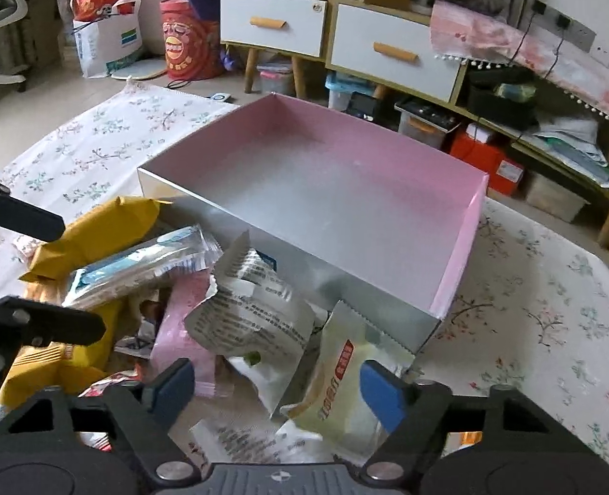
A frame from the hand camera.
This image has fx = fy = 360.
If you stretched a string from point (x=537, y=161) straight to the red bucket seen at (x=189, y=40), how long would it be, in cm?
124.4cm
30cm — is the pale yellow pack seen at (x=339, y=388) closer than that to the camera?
yes
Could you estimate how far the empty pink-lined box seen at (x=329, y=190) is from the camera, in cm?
33.5cm
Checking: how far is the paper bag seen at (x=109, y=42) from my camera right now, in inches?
48.7in
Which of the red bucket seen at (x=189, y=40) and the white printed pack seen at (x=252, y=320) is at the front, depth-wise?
the white printed pack
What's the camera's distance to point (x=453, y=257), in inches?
10.9in
